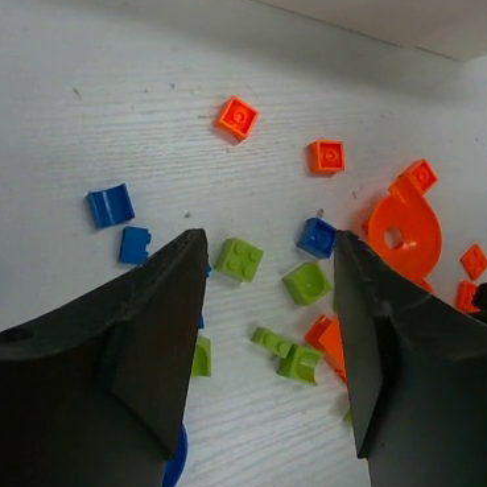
Input: If the image were flipped vertically, which would be further left, the green brick seen at x=239, y=259 or the blue cube seen at x=318, y=235?
Output: the green brick
Input: Split the photo with one vertical cut so the blue cube seen at x=318, y=235 and the green brick seen at x=239, y=259 land in different parts: is the green brick seen at x=239, y=259 in the left or right part?
Output: left
